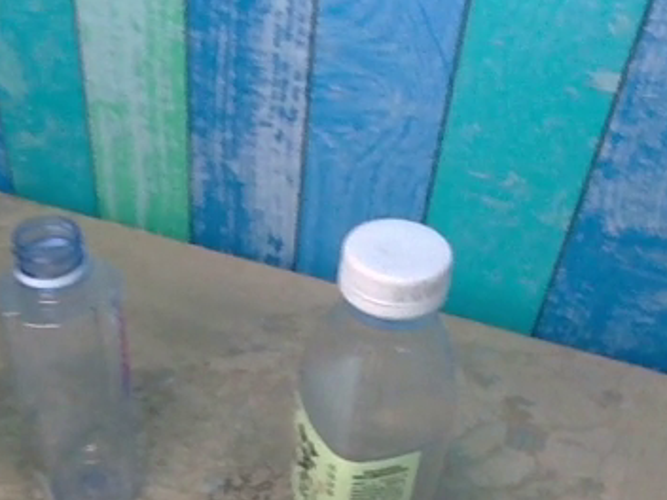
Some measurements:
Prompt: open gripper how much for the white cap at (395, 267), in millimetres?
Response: Just about 39 millimetres.

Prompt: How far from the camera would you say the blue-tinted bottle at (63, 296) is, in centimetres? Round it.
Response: It's about 32 centimetres away.

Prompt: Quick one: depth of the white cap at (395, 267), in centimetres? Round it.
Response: 26 centimetres or so.

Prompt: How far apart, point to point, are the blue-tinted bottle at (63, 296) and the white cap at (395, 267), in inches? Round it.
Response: Straight line: 6 inches.

